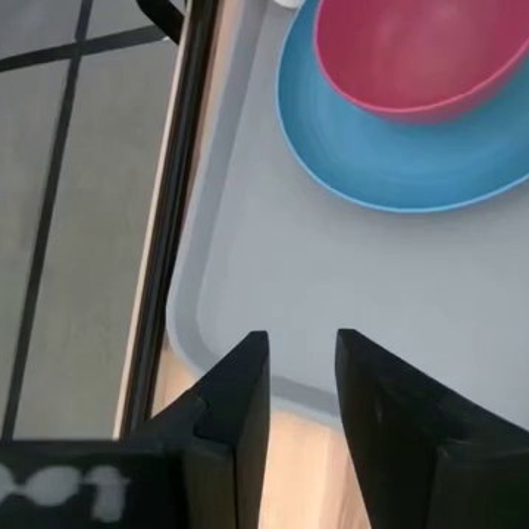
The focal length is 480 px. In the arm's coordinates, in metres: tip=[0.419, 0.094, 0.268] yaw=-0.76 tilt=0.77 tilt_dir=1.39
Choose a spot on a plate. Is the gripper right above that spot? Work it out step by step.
Plate: at (348, 168)
Spot straight below the gripper: (458, 384)
Gap right in the image ≈ -0.063 m
Gap up in the image ≈ 0.174 m
Image right, in the arm's axes = (cos(yaw), sin(yaw)) = (cos(-0.76), sin(-0.76)) = (0.725, -0.689)
Image up, in the arm's axes = (-sin(yaw), cos(yaw)) = (0.689, 0.725)
Move = gap right × image right + gap up × image up = -0.063 × (0.725, -0.689) + 0.174 × (0.689, 0.725) = (0.074, 0.170) m
Target = tip + move = (0.419, 0.094) + (0.074, 0.170) = (0.493, 0.264) m
Distance to move = √(0.074² + 0.170²) = 0.185 m
Lined up (within 0.02 m)? 0.185 ≥ 0.02, so no
